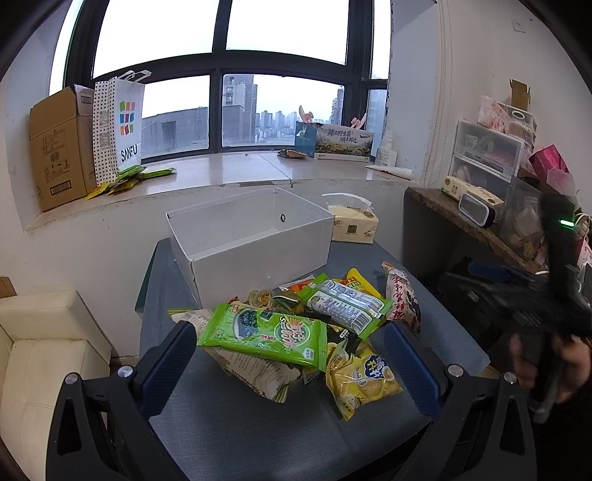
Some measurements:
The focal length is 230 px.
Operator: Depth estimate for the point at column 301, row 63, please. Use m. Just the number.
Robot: 0.819
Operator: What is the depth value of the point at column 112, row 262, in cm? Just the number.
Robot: 52.2
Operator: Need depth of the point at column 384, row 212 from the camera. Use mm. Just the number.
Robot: 789
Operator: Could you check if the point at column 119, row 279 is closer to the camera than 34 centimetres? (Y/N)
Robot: N.
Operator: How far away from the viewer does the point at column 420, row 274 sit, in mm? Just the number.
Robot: 1157
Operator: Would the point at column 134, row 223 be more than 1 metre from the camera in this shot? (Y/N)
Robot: N.
